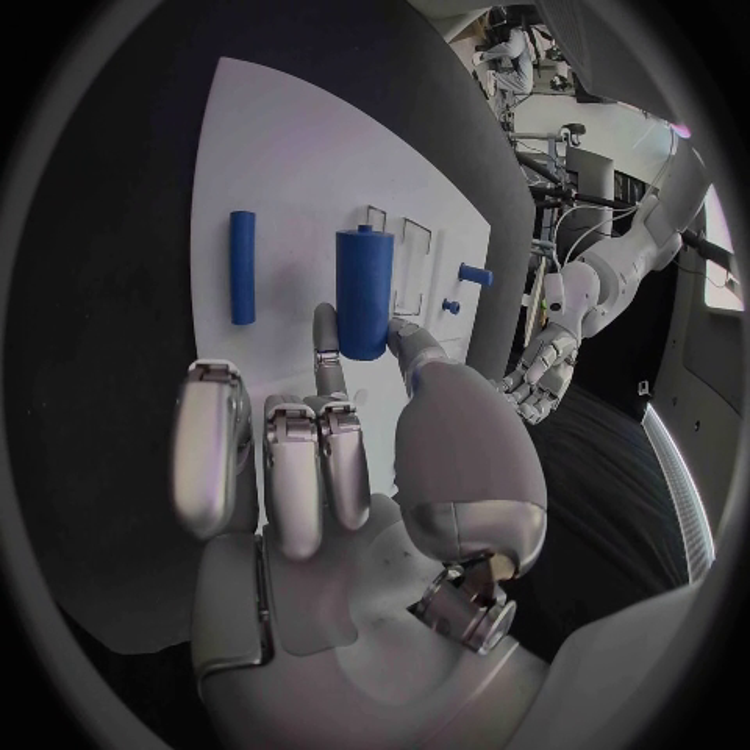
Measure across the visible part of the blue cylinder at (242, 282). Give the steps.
Real span: about 4.9 cm
Edges: (242, 211), (242, 324)
Apparent span = 324 - 211 = 113 px
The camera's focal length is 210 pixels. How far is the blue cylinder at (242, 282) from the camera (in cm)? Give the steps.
Depth = focal length * real span / apparent span = 210 * 4.9 / 113 = 9.1 cm
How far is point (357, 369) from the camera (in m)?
0.19
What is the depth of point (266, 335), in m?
0.13
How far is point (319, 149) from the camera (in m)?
0.11
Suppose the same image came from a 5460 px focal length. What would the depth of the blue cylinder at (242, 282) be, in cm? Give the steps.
Depth = focal length * real span / apparent span = 5460 * 4.9 / 113 = 236.8 cm
